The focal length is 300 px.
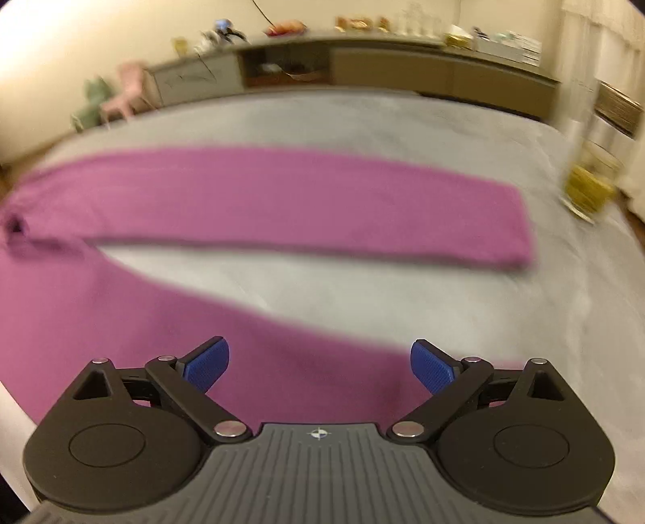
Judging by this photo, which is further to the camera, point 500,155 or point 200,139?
point 200,139

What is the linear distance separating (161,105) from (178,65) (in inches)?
12.74

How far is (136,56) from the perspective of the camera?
1.493 metres

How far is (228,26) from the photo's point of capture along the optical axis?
125.9cm

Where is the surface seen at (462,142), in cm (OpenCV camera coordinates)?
(18.2, -15.9, 32.2)

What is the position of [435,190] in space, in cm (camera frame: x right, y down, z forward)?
(11.0, -7.2, 25.7)

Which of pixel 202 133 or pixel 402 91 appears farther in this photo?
pixel 402 91

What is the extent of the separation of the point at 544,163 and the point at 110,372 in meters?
0.450

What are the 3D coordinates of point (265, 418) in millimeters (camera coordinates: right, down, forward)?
(-29, 83, 152)

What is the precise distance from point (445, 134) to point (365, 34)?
4.318 feet

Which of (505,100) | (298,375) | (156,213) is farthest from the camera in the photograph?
(505,100)

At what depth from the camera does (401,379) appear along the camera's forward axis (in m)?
0.158

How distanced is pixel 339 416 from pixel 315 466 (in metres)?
0.110

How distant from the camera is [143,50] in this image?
146.2cm

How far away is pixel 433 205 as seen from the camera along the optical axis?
245 millimetres

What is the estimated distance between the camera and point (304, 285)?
211 millimetres

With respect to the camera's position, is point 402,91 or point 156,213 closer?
point 156,213

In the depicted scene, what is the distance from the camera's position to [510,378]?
2.84 inches

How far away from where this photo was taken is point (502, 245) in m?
0.210

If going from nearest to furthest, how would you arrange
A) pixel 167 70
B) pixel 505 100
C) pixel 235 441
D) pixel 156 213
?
pixel 235 441 < pixel 156 213 < pixel 505 100 < pixel 167 70

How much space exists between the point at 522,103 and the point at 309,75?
1091mm

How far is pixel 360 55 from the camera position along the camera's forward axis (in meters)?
1.117

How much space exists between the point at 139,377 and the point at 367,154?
0.305 m
